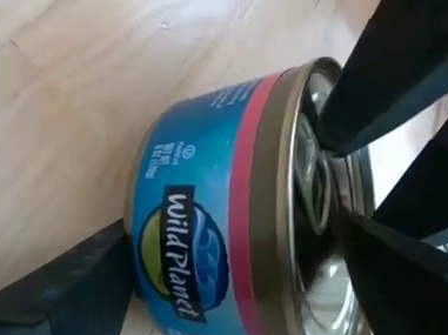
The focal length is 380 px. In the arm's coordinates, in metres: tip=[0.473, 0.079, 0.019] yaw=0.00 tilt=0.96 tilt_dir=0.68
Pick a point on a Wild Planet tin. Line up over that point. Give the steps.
Wild Planet tin: at (227, 239)
Spot straight below the gripper: (234, 240)
Error right in the picture ≈ -0.025 m
Error up in the picture ≈ 0.000 m
Picture right, in the arm's axes = (cos(yaw), sin(yaw)) = (cos(0.00), sin(0.00)) = (1.000, 0.000)
Picture up, in the arm's axes = (-sin(yaw), cos(yaw)) = (0.000, 1.000)
Move = error right · picture right + error up · picture up = -0.025 · (1.000, 0.000) + 0.000 · (0.000, 1.000) = (-0.025, 0.000) m
Target = tip + move = (0.473, 0.079) + (-0.025, 0.000) = (0.448, 0.079) m
Distance to move = √((-0.025)² + 0.000²) = 0.025 m
Already lined up (within 0.02 m)? 0.025 ≥ 0.02, so no
